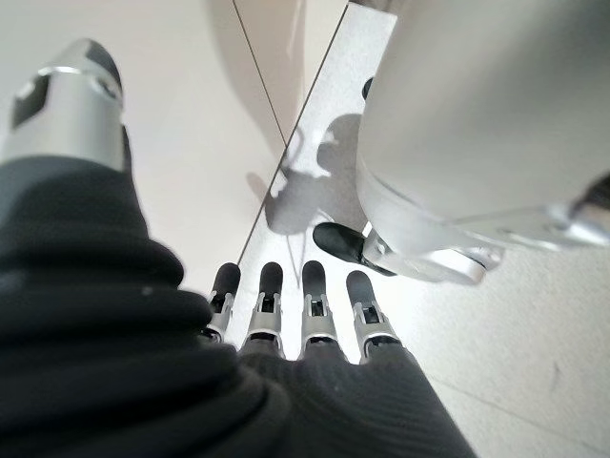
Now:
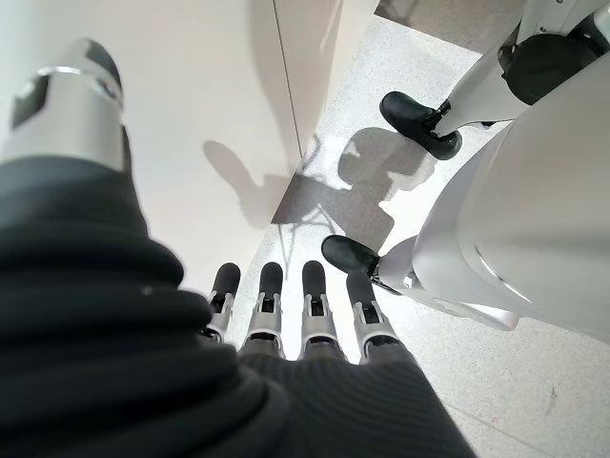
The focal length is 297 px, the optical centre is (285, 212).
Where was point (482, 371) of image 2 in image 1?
[482, 350]
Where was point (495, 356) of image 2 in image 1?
[493, 334]
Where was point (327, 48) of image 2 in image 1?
[298, 30]
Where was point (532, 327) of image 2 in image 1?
[529, 302]
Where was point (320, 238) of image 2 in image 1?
[311, 226]
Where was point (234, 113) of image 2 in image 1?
[196, 84]
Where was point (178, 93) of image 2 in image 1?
[124, 53]
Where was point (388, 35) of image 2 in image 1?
[366, 23]
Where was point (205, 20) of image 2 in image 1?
out of view
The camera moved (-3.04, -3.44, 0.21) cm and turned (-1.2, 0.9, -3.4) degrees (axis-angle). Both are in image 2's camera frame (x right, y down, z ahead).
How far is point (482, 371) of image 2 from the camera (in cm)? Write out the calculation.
Same point in image 1: (482, 350)
Lens distortion: too large to triangulate
Depth by eye ≈ 58.7 cm
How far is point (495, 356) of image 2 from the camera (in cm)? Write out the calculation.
Same point in image 1: (493, 334)
Lens distortion: too large to triangulate
Depth by eye ≈ 58.8 cm
